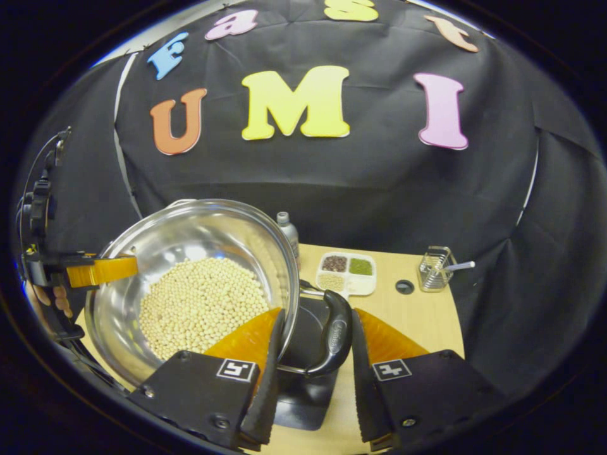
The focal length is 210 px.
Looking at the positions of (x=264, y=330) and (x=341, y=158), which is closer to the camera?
(x=264, y=330)

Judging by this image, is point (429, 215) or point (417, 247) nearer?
point (429, 215)

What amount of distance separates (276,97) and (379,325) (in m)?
0.706

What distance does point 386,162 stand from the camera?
569mm

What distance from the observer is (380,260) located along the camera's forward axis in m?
0.580

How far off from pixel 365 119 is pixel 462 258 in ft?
2.395

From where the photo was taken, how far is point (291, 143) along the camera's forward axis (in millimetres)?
613

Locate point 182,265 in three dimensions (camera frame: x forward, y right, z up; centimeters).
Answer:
(24.8, -17.3, -6.0)

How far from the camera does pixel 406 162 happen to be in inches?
21.54

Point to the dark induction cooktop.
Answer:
(301, 395)

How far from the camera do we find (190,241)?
0.257m

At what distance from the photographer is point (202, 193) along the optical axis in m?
0.783

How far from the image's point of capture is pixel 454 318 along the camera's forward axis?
0.355 m

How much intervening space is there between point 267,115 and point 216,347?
0.699 m

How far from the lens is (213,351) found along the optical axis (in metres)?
0.078

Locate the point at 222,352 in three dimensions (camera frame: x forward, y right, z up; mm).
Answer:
(78, -42, -71)

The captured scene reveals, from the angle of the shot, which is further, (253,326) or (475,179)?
(475,179)

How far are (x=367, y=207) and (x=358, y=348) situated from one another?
0.632 meters
